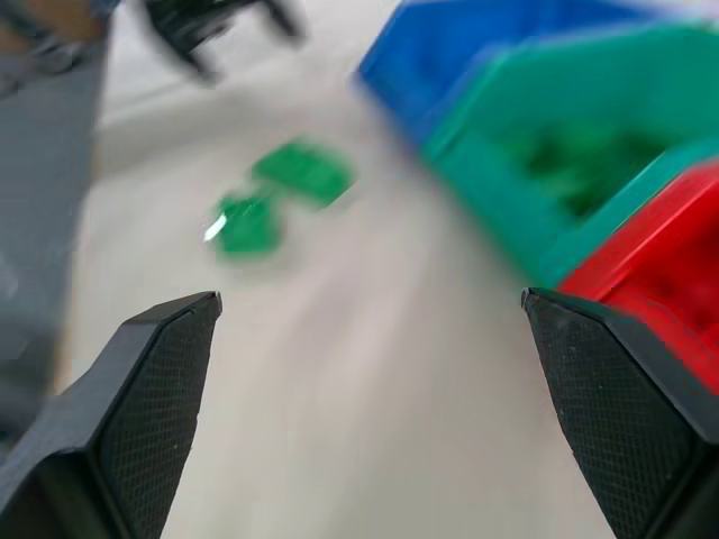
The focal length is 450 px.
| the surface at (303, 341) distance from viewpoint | 0.208 meters |
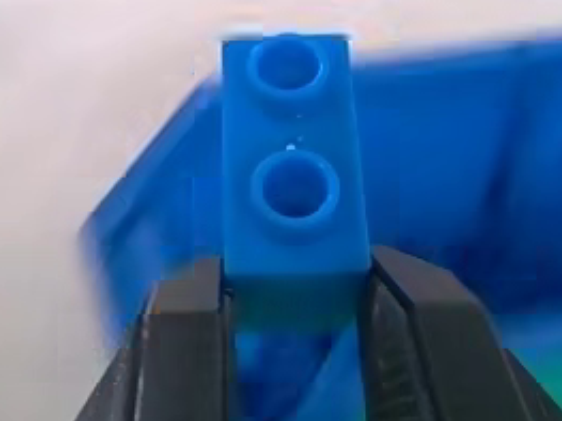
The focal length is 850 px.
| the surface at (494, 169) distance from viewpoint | 0.272 meters |
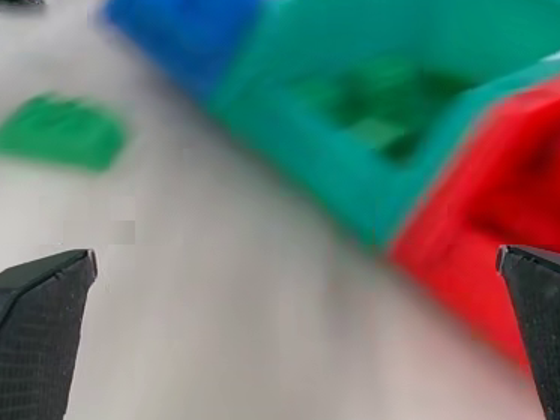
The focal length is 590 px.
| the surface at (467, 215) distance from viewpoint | 0.212 meters |
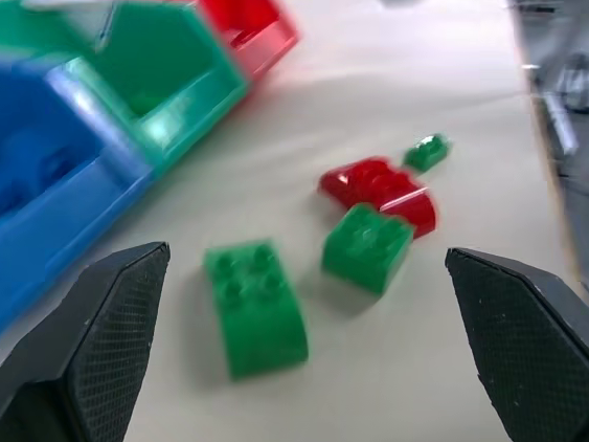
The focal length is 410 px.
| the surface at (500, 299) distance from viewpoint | 0.082 meters |
